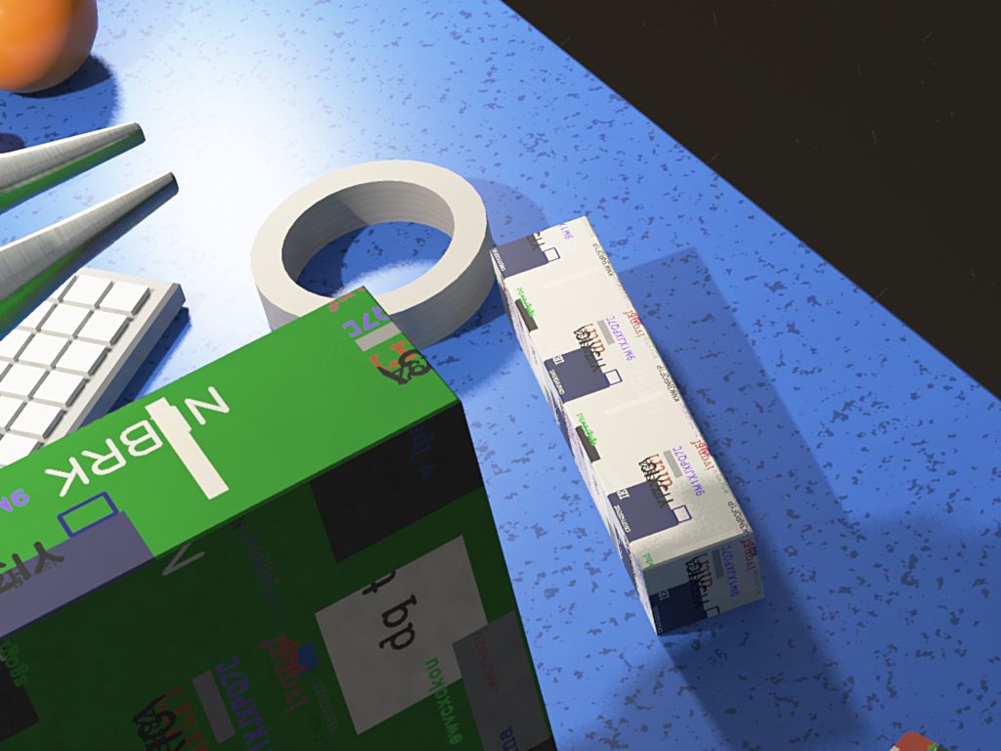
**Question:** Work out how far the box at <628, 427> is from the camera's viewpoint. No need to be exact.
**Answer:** 104 cm.

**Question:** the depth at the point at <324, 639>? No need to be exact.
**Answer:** 77 cm.

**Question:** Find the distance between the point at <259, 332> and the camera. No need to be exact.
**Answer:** 118 cm.

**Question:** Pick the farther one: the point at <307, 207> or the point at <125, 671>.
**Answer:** The point at <307, 207>.

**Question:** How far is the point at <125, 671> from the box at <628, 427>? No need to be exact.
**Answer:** 35 cm.

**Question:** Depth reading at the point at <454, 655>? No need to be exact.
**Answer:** 80 cm.

